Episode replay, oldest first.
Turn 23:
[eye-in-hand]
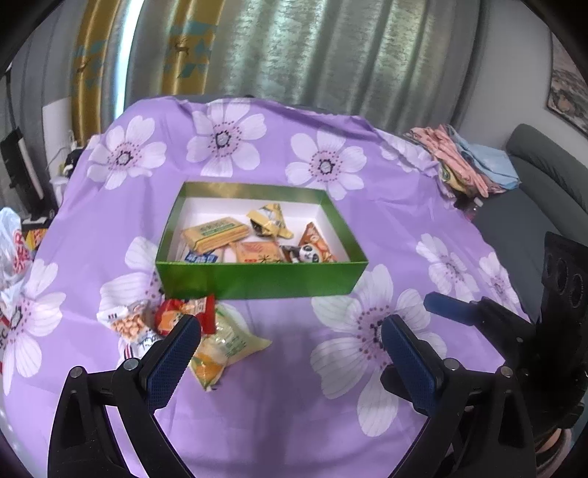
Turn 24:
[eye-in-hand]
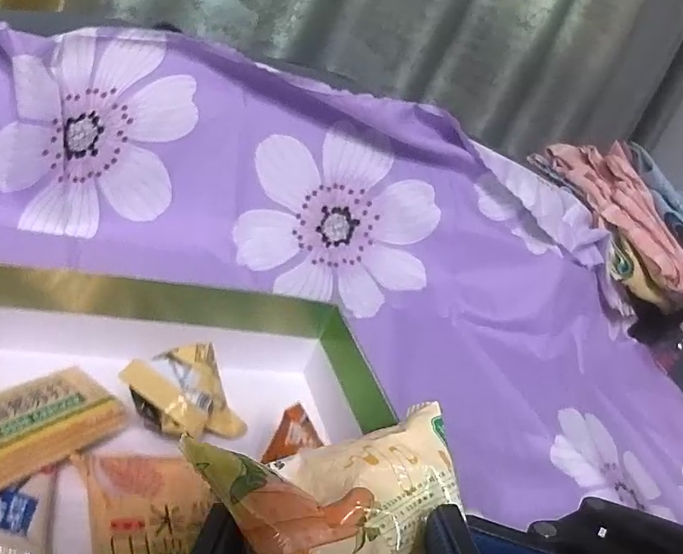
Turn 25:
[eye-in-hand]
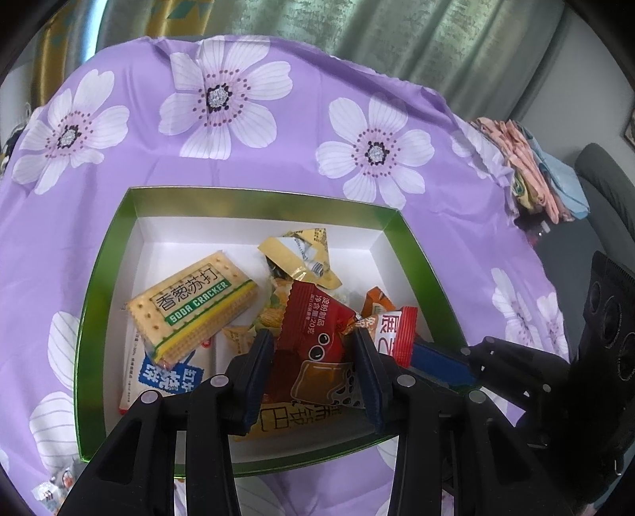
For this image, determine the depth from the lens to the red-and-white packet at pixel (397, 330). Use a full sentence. From the lens, the red-and-white packet at pixel (397, 330) is about 13.0 centimeters away.
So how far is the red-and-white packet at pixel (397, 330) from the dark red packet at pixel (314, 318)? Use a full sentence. The distance of the red-and-white packet at pixel (397, 330) from the dark red packet at pixel (314, 318) is about 5.0 centimeters.
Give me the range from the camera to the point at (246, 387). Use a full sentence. The range from the camera to the point at (246, 387) is 7.3 centimeters.
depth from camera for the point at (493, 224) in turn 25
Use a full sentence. In camera coordinates, the point at (493, 224) in turn 25 has a depth of 47.8 centimeters.
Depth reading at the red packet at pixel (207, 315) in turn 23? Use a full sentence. Along the camera's viewing axis, the red packet at pixel (207, 315) in turn 23 is 21.6 centimeters out.
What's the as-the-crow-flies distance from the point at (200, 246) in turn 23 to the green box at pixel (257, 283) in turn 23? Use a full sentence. The actual distance between the point at (200, 246) in turn 23 and the green box at pixel (257, 283) in turn 23 is close to 10.0 centimeters.
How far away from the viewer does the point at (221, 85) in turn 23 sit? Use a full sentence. As far as I can tell, the point at (221, 85) in turn 23 is 70.3 centimeters from the camera.
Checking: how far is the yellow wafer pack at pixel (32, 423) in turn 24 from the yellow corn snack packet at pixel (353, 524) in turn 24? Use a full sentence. The distance separating the yellow wafer pack at pixel (32, 423) in turn 24 and the yellow corn snack packet at pixel (353, 524) in turn 24 is roughly 19.1 centimeters.
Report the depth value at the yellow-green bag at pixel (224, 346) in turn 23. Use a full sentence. In camera coordinates, the yellow-green bag at pixel (224, 346) in turn 23 has a depth of 19.8 centimeters.
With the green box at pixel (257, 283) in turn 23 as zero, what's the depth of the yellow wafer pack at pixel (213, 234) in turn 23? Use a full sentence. Subtracting the depth of the green box at pixel (257, 283) in turn 23 from that of the yellow wafer pack at pixel (213, 234) in turn 23 gives 5.3 centimeters.
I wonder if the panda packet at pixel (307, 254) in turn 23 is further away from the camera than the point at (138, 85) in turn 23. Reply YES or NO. NO
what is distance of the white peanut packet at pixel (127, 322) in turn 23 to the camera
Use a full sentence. As far as I can tell, the white peanut packet at pixel (127, 322) in turn 23 is 16.4 centimeters from the camera.
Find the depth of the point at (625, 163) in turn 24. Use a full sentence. The camera is separated from the point at (625, 163) in turn 24 by 68.3 centimeters.
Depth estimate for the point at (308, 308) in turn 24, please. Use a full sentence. The range from the camera to the point at (308, 308) in turn 24 is 33.9 centimeters.
